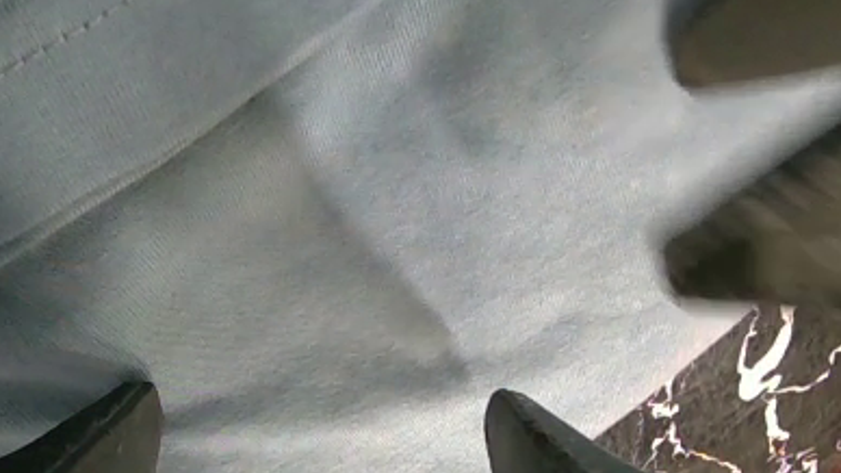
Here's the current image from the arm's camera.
Tell me how much farther the gripper must advance to line up with the cloth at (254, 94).
-> 1.0 cm
how much to nudge the hand left or right for the cloth
-> 0.8 cm left
